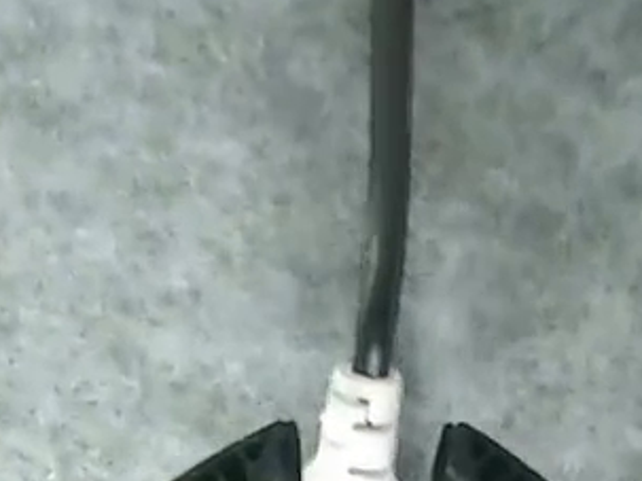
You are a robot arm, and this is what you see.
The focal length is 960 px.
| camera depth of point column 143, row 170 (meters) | 0.141 |
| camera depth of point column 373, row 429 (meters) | 0.134 |
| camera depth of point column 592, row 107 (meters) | 0.131 |
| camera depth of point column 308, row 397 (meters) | 0.149 |
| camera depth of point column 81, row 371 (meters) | 0.152 |
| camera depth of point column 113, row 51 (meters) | 0.137 |
